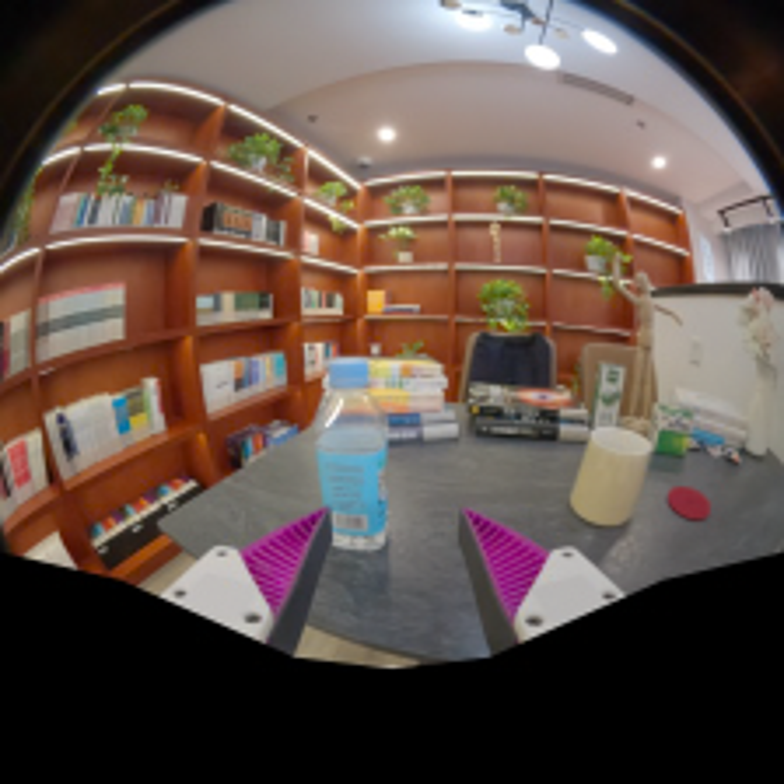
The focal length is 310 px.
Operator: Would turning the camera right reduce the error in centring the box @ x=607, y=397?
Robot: yes
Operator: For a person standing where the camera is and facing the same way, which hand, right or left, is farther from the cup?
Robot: left
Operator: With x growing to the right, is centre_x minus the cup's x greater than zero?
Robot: no
